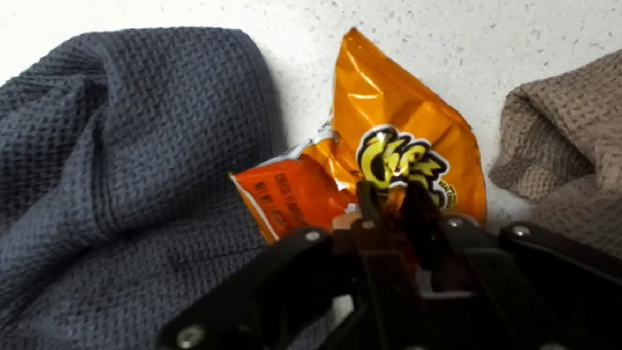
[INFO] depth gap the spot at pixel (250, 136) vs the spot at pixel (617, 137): 2.3 inches
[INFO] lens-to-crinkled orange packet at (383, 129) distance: 5.8 inches
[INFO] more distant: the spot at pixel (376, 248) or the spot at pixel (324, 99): The spot at pixel (324, 99)
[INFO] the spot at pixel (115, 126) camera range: 6.8 inches
